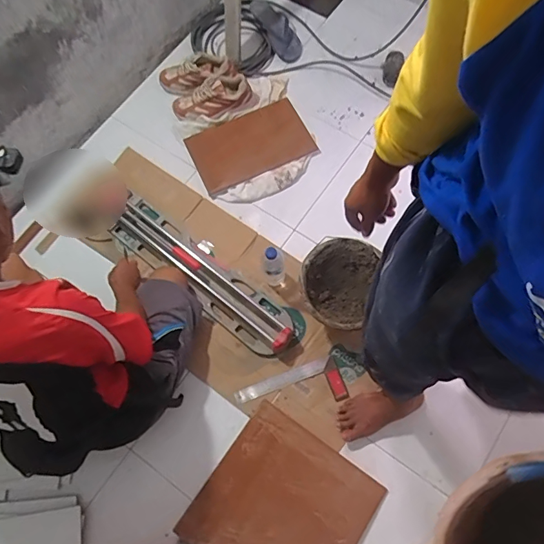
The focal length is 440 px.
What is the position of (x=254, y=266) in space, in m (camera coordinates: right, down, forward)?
(-0.054, -0.018, 1.372)

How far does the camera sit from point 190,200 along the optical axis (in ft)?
4.792

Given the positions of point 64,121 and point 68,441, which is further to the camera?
point 64,121

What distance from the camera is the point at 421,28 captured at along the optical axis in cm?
153.5

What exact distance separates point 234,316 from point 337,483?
1.743 ft

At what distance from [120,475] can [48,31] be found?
1.257 meters

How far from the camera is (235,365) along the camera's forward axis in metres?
1.279

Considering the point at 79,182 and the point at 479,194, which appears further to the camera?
the point at 79,182

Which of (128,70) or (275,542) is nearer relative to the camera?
(275,542)

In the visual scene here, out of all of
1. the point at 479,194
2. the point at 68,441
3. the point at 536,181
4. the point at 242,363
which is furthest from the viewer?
the point at 242,363

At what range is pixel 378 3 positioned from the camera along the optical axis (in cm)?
172.3

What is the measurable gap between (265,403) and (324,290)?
0.359m

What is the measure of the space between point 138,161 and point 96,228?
0.309 metres

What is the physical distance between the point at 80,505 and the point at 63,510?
4.2cm

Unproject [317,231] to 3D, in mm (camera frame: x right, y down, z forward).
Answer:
(149, -130, 1445)

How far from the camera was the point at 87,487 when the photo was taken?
119.5cm

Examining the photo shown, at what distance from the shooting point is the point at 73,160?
1.484 m

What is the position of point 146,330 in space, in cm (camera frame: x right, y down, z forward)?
(-28.1, 13.2, 99.9)

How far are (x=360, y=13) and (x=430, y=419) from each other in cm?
148.6

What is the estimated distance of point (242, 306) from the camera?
1.329 metres

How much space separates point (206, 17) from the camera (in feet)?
5.419

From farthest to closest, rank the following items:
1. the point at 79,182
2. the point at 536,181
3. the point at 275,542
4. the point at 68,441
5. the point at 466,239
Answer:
1. the point at 79,182
2. the point at 275,542
3. the point at 68,441
4. the point at 466,239
5. the point at 536,181

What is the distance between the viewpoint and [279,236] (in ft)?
4.619
